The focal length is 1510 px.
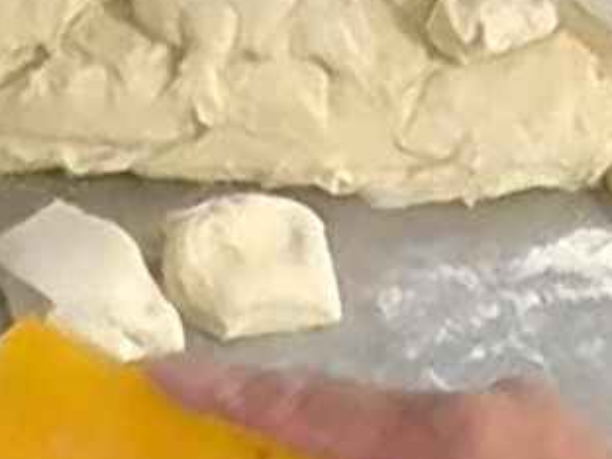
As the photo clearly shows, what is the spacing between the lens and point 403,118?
77.8cm

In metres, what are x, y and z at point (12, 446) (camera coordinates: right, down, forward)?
(-0.076, 0.056, 0.387)

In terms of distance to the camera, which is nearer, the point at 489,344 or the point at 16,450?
the point at 16,450

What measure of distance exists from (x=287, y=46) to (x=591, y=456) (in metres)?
0.464

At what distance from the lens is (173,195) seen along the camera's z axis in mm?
792

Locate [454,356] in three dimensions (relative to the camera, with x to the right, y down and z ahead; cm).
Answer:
(7.1, 6.1, 73.2)

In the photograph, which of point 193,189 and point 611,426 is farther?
point 193,189

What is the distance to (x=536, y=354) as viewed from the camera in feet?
2.398

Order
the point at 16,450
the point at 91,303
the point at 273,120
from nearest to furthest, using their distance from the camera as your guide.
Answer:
the point at 16,450
the point at 91,303
the point at 273,120

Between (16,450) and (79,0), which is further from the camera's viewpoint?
(79,0)

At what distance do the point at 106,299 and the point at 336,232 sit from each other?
0.138 m

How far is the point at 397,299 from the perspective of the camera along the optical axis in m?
0.756

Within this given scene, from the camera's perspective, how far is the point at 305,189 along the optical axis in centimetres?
78.8

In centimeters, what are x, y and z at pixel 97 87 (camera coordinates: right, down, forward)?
(-10.6, -7.2, 76.8)

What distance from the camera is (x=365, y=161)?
784 millimetres

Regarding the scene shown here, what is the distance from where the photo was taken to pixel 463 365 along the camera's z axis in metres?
0.731

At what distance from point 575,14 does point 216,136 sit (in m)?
0.194

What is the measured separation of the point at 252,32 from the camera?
0.766 metres

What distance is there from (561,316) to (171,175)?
21.1 centimetres

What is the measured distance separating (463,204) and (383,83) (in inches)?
3.07

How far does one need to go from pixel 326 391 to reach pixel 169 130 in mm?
448

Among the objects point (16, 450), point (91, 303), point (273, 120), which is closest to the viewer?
point (16, 450)

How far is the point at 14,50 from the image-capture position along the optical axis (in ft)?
2.562
